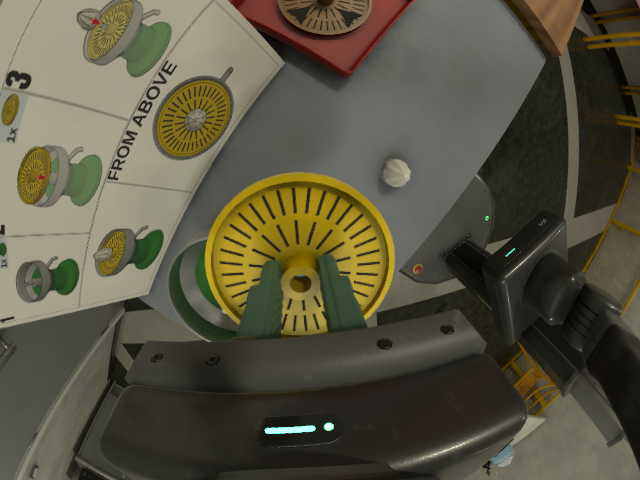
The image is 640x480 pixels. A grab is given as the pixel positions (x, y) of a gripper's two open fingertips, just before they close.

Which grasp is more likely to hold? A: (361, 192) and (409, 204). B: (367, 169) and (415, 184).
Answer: B

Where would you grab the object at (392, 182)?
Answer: [[374, 174], [412, 169]]

